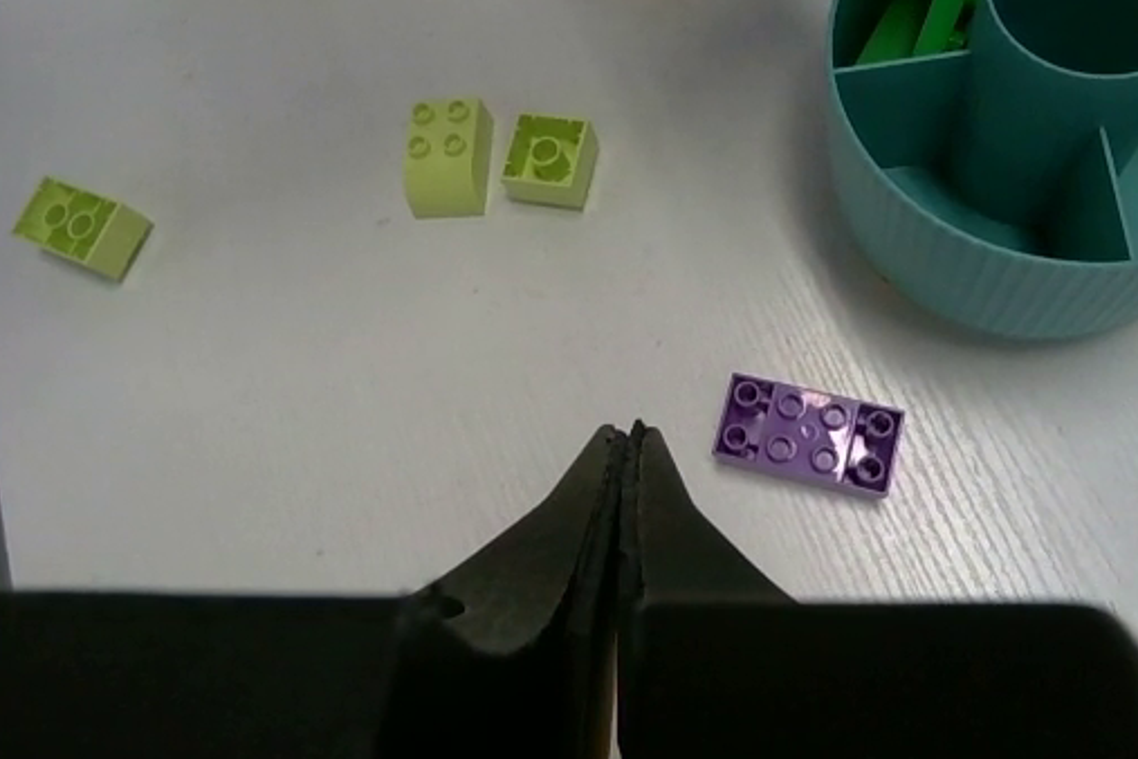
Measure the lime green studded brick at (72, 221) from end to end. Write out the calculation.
Real size ≈ 5.4 cm
Edge pixels: (30, 203), (139, 251)
Size in pixels = √((139 − 30)² + (251 − 203)²) = 119 px
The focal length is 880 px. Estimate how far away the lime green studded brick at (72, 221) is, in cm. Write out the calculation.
Depth = focal length × real size / size in pixels = 880 × 5.4 / 119 = 39.9 cm
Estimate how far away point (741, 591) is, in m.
0.080
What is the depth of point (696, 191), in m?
0.369
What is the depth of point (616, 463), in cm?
12.6
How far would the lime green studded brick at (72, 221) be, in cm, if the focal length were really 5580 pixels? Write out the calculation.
Depth = focal length × real size / size in pixels = 5580 × 5.4 / 119 = 253.2 cm
